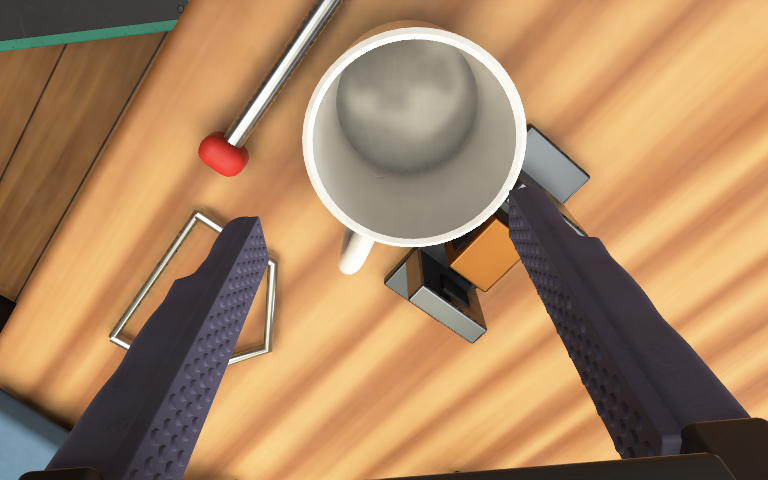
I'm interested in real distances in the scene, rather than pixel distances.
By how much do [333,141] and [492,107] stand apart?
80 millimetres

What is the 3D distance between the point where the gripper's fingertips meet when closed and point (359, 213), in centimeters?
6.2

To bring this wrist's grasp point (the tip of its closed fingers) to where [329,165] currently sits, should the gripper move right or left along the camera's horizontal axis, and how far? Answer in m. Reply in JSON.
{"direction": "left", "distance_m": 0.026}

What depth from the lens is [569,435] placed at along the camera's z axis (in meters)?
0.399

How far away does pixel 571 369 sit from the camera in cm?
36.9

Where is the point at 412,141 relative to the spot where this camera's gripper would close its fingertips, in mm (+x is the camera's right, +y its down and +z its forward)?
(16, -51, 120)

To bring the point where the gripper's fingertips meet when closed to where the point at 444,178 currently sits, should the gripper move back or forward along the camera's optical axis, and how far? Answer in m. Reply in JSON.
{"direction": "forward", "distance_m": 0.105}

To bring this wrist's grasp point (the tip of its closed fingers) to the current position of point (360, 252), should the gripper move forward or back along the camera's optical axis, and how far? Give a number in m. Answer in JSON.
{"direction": "forward", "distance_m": 0.069}

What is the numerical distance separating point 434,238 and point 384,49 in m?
0.112

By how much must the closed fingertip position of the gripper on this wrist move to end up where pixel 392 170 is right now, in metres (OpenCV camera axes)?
(0.005, -0.036, 0.128)

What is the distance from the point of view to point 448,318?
28.6 cm

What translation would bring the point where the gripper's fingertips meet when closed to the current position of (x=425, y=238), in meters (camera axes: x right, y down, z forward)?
(0.018, 0.004, 0.054)

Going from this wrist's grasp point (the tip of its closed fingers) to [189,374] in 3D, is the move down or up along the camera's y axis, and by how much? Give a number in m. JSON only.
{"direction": "down", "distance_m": 0.032}

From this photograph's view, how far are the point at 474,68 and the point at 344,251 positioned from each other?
113 millimetres

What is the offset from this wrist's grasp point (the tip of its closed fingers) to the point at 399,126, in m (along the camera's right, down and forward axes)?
(0.008, -0.059, 0.117)

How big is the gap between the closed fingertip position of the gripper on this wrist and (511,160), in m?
0.072

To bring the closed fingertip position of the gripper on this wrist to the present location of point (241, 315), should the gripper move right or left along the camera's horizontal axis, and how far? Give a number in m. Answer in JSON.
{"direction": "left", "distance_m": 0.040}

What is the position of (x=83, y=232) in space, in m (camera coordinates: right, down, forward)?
(-0.191, -0.005, 0.322)

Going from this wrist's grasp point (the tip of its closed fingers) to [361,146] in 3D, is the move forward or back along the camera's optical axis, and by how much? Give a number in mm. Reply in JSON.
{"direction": "forward", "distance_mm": 122}

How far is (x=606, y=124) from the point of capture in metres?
0.290
